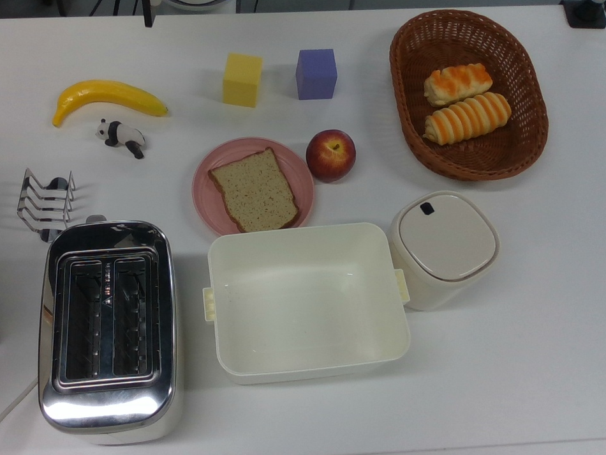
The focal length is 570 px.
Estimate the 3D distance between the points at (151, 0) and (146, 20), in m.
0.023
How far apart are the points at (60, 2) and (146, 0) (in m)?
0.094
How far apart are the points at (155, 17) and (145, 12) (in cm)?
1.3
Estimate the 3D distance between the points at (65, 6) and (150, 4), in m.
0.094
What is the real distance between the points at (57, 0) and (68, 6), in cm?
2.2
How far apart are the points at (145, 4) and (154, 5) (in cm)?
1.0
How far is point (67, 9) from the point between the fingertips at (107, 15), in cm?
4.3
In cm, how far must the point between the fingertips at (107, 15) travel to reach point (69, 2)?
4.3
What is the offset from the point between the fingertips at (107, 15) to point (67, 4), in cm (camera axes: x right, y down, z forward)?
-4.2, -1.0, -0.3
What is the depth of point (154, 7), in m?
0.589
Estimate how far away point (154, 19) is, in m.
0.600
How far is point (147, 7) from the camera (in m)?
0.585
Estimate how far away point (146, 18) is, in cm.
59.6
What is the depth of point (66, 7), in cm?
60.6
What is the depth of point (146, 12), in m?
0.590
